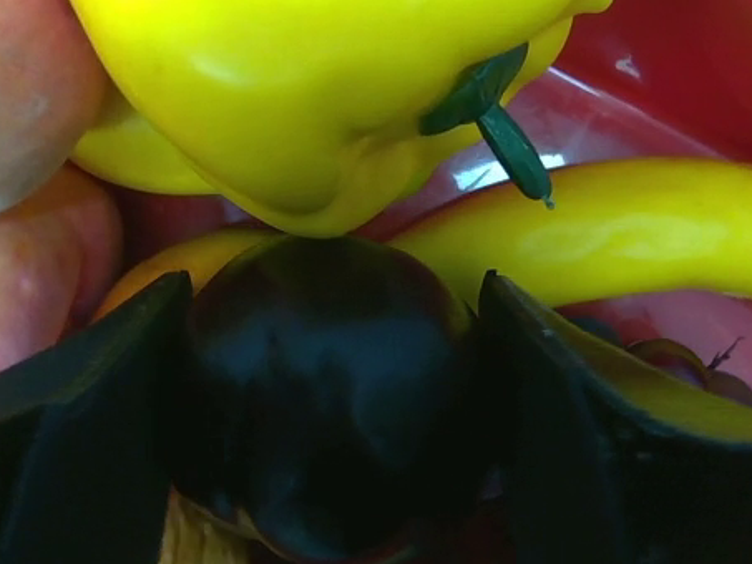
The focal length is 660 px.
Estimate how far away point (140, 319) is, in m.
0.113
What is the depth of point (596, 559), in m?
0.080
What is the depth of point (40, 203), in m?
0.137
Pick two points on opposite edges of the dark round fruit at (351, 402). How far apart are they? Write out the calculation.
Physical size ≈ 5.6 cm
Edges: (166, 402), (488, 402)
Size in pixels = 488 - 166 = 322 px
